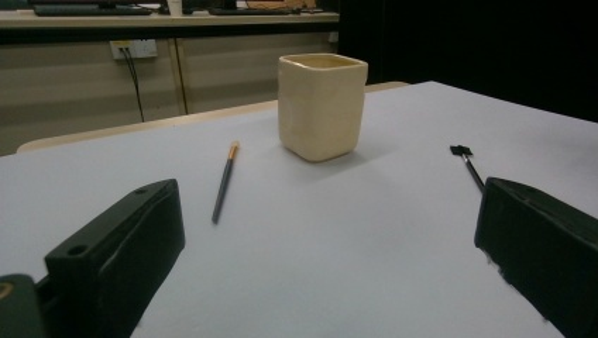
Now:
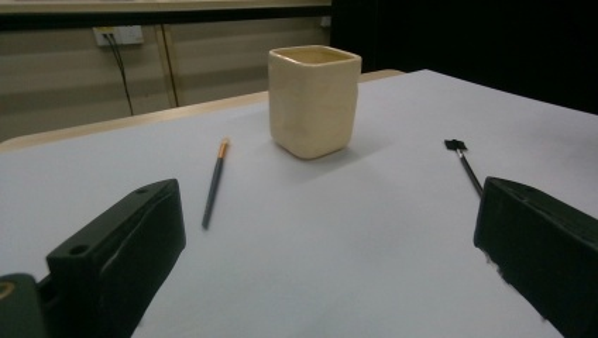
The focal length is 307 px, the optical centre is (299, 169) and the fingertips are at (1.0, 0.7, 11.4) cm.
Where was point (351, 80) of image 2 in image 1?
[359, 85]
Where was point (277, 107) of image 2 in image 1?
[286, 110]
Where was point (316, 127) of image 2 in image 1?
[324, 130]
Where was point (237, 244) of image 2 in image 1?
[245, 241]
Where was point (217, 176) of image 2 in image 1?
[227, 177]
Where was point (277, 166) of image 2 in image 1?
[285, 168]
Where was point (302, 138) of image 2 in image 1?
[310, 141]
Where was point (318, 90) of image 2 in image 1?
[326, 94]
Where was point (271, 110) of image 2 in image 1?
[280, 114]
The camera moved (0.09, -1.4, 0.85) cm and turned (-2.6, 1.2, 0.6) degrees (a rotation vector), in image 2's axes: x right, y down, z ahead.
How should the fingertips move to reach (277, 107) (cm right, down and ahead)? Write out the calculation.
Match in image 1: (286, 110)
Lens distortion: small
Corrected for the turn = (286, 110) rotated by (2.6, -1.2, -0.6) degrees = (279, 96)
Disparity in y = 96 - 107 = -11 px
Pixels from centre = 96 - 169 = -73 px
Depth = (focal length * move down - pixels from centre * move ahead) / disparity = (307 * (-1.4) - (-73) * 0.85) / (-11) = (-429.8 - (-62.05)) / (-11) = -367.75 / (-11) = 33.4 cm
Right of the camera = (x - centre x) * depth / focal length = (277 - 299) * 33.4 / 307 = -2.4 cm
Down from the camera = (y - centre y) * depth / focal length = (107 - 169) * 33.4 / 307 = -6.7 cm
Offset = (right, down, depth) - fingertips = (-2.4, -6.7, 33.4) - (1.0, 0.7, 11.4) = (-3.4, -7.4, 22.0) cm
Between the fingers? no
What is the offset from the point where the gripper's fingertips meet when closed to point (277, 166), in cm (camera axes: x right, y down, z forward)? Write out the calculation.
Match in image 1: (285, 168)
Lens distortion: small
Corrected for the turn = (285, 168) rotated by (2.6, -1.2, -0.6) degrees = (278, 154)
Disparity in y = 154 - 166 = -12 px
Pixels from centre = 154 - 169 = -15 px
Depth = (focal length * move down - pixels from centre * move ahead) / disparity = (307 * (-1.4) - (-15) * 0.85) / (-12) = (-429.8 - (-12.75)) / (-12) = -417.05 / (-12) = 34.8 cm
Right of the camera ≈ -2.6 cm
Down from the camera ≈ -0.2 cm
Offset = (right, down, depth) - fingertips = (-2.6, -0.2, 34.8) - (1.0, 0.7, 11.4) = (-3.6, -0.9, 23.4) cm
Between the fingers? no
